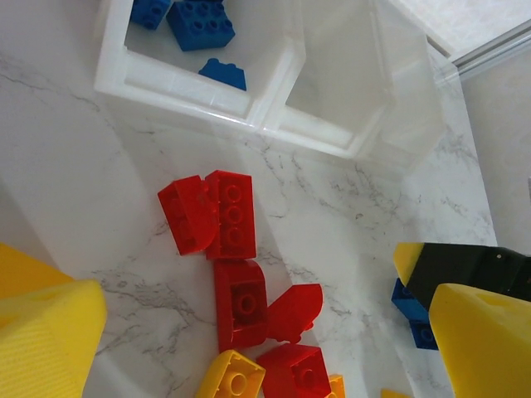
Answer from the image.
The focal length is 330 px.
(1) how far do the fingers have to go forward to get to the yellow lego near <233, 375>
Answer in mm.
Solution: 56
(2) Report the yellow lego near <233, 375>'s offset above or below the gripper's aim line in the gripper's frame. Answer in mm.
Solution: down by 129
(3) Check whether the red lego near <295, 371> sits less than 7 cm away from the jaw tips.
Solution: no
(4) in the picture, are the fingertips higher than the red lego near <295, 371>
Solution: yes
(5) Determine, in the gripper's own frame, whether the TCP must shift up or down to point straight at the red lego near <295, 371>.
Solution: down
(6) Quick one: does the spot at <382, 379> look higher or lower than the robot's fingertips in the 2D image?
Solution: lower
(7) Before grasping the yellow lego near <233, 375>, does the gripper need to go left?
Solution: yes
